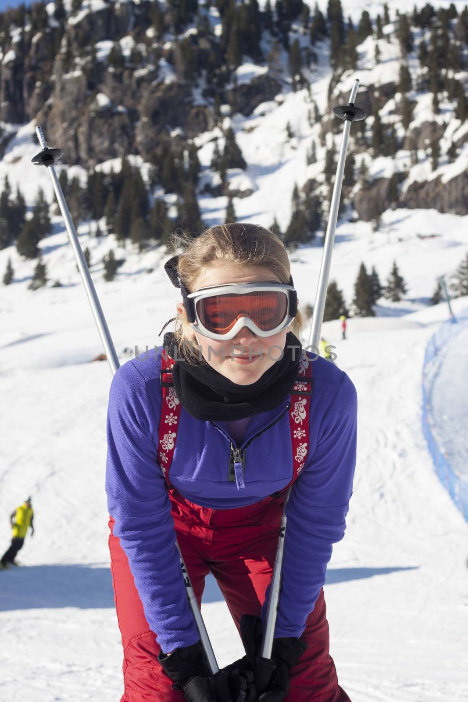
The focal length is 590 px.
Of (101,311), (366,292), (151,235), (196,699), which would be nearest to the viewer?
(196,699)

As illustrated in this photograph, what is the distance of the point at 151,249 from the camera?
65.2m

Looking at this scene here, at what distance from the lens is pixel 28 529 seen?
962 cm

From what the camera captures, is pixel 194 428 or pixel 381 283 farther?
pixel 381 283

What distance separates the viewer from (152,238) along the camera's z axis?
67.9 meters

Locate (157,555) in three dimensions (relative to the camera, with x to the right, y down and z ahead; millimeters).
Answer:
(-264, 705, 2051)

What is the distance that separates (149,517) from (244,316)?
773 mm

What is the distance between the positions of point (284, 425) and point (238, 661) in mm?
894

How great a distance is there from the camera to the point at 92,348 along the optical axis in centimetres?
2698

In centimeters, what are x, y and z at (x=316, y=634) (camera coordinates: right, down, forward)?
(31, 107, 225)

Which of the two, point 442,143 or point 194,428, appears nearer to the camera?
point 194,428

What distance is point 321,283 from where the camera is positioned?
3.02m

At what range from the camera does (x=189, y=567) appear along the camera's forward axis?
233 cm

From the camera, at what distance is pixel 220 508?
86.4 inches

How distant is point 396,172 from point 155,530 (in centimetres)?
7912

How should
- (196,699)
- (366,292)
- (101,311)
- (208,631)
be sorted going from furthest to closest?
(366,292)
(208,631)
(101,311)
(196,699)

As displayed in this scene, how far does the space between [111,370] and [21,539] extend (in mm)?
6494

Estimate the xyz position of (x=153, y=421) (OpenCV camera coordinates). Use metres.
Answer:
(-0.27, 0.24, 1.99)

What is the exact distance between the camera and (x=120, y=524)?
2.05m

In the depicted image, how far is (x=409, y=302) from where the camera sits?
159 feet

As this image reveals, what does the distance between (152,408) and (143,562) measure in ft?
1.78

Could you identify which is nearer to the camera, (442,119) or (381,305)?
(381,305)

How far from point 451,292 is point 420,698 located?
4970cm
